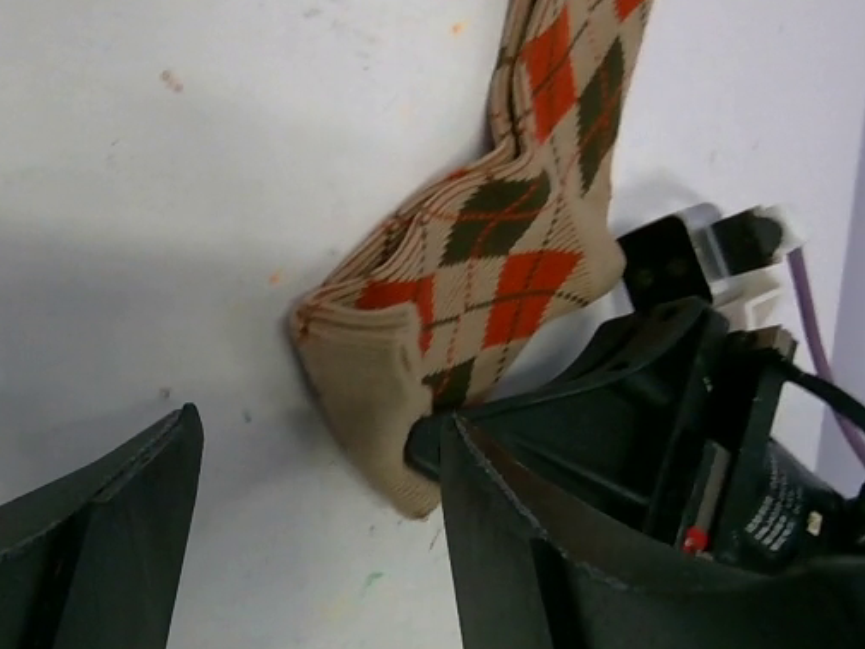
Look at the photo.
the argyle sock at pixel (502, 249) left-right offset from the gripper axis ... Right: 0.059 meters
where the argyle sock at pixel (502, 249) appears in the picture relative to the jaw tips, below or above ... Above
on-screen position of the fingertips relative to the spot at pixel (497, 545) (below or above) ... Above
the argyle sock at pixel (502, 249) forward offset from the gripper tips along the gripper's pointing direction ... 0.092 meters
